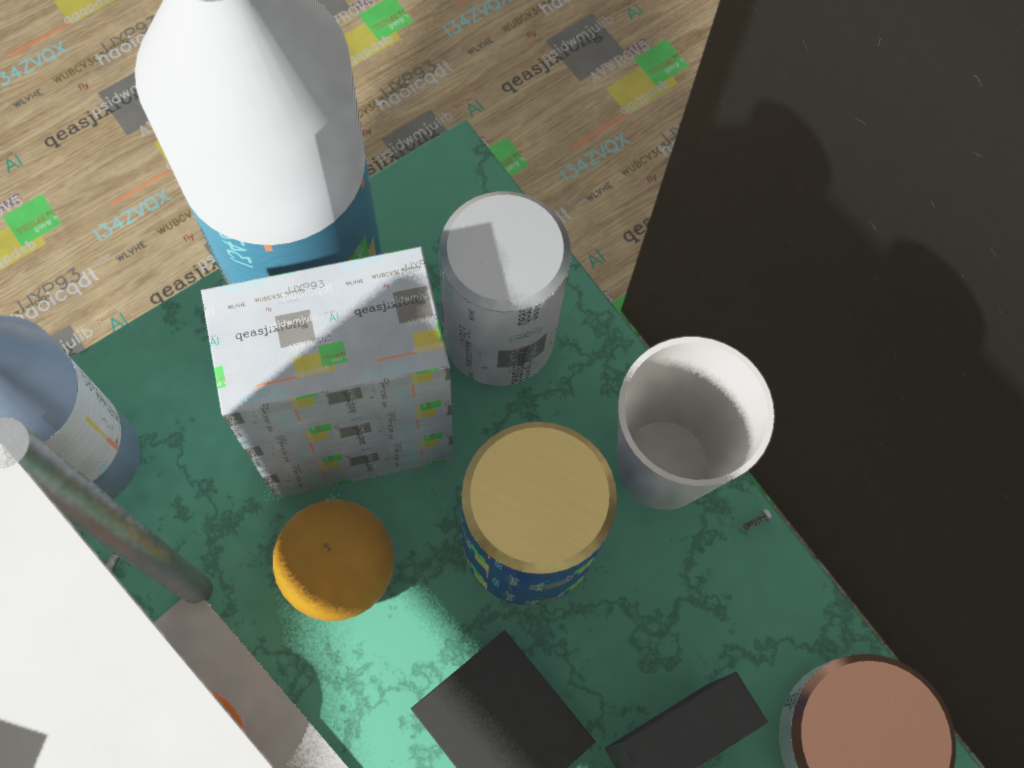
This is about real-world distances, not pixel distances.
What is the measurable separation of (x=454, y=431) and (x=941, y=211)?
36.4 centimetres

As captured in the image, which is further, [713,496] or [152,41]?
[713,496]

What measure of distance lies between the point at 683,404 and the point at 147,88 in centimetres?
33.2

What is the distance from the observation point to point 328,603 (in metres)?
0.605

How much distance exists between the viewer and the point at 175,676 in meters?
0.356

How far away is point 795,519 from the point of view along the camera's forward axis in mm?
1336

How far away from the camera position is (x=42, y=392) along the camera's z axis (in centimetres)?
53.3

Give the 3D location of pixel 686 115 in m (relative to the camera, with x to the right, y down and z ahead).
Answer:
(0.149, -0.229, 1.015)

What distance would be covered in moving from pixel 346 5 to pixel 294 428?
3.713 feet

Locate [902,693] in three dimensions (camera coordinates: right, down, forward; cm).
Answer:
(20.1, 15.9, 61.3)

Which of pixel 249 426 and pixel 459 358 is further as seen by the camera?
pixel 459 358

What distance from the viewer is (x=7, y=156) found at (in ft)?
4.830

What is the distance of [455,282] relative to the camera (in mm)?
586

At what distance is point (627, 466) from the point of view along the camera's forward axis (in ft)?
2.050

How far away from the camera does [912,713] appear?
610 mm

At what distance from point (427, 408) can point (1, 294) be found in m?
1.013

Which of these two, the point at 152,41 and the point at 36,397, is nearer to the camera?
the point at 152,41

